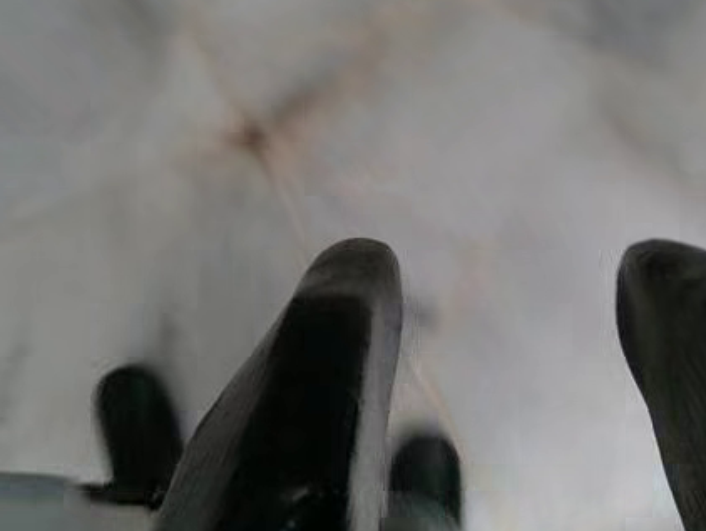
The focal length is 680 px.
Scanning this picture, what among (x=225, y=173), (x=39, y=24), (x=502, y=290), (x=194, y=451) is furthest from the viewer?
(x=39, y=24)

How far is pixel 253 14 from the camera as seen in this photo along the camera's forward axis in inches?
30.45

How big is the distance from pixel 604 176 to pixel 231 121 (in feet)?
1.317

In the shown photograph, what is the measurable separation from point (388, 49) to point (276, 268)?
26.3 centimetres

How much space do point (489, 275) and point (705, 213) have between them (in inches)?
8.37

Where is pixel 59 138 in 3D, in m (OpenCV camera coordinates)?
(-0.351, -0.154, 0.825)

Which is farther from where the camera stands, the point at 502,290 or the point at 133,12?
the point at 133,12

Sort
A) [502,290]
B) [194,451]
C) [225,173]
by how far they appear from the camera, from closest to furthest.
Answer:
[194,451]
[502,290]
[225,173]

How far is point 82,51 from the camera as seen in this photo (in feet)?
2.727

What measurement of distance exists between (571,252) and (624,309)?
0.556m

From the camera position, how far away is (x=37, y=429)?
2.423ft

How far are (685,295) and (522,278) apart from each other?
0.573m

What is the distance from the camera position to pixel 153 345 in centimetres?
71.6

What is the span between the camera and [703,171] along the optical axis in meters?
0.614

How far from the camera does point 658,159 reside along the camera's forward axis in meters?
0.622

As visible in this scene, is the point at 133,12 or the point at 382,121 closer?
the point at 382,121

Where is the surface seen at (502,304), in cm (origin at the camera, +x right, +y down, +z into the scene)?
(14.4, 3.6, 63.8)

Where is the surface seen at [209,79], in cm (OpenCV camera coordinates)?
(-16.3, -21.4, 77.2)

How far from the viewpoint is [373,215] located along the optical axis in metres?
0.673

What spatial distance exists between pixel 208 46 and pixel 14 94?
0.850 ft

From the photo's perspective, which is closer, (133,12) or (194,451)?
(194,451)

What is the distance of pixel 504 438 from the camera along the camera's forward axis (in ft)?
2.055

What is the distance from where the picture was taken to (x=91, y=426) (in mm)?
722
